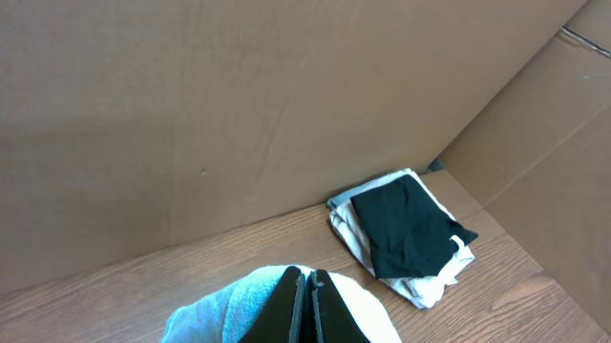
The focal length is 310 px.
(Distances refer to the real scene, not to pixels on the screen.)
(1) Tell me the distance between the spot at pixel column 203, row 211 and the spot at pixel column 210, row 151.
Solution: 16.0 cm.
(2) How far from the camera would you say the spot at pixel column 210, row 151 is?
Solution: 43.1 cm.
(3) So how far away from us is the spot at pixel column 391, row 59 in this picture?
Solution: 46.4 cm.
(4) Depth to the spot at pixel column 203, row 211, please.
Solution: 54.8 cm.
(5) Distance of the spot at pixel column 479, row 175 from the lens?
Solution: 91.5 cm.
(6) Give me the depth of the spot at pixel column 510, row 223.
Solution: 87.1 cm.
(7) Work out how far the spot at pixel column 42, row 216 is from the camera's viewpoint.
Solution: 37.9 cm.
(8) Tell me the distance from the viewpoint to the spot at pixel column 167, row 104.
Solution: 33.4 cm.
